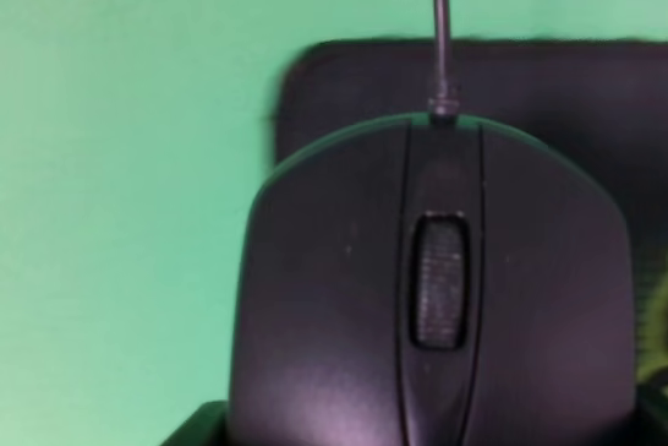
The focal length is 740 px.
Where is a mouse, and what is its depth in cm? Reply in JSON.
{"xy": [434, 324], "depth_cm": 10.1}
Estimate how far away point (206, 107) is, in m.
0.205
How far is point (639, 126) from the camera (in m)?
0.205
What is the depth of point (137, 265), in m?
0.205
